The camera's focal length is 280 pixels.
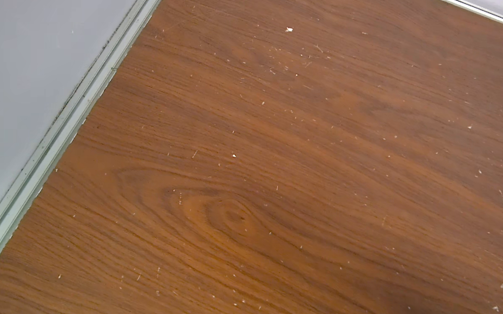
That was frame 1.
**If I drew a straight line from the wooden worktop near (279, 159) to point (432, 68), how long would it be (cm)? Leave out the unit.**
23.3

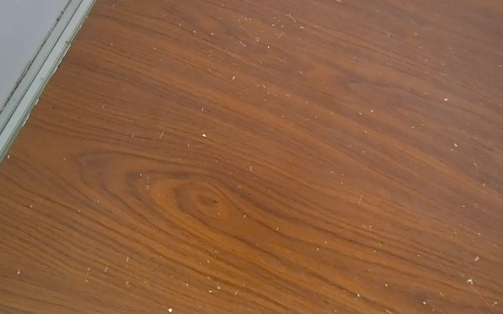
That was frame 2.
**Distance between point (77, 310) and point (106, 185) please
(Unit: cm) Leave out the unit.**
10.2

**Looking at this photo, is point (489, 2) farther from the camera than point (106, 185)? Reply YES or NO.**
YES

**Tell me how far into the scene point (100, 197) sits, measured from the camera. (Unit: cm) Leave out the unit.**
25.1

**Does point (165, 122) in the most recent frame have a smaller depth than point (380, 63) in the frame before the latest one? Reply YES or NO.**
YES

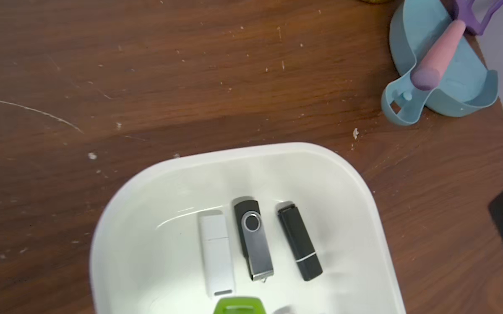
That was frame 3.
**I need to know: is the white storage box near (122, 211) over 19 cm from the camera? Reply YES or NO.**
NO

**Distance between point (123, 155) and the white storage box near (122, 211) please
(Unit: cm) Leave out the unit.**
7.6

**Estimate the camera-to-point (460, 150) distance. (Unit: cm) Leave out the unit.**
32.5

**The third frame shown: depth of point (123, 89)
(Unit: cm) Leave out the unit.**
21.4

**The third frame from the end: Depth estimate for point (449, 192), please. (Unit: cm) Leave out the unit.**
30.8

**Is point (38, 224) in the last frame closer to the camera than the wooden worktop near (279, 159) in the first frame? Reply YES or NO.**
YES

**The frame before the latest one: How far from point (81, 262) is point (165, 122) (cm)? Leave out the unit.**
14.3

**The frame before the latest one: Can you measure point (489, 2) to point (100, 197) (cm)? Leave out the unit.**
52.0

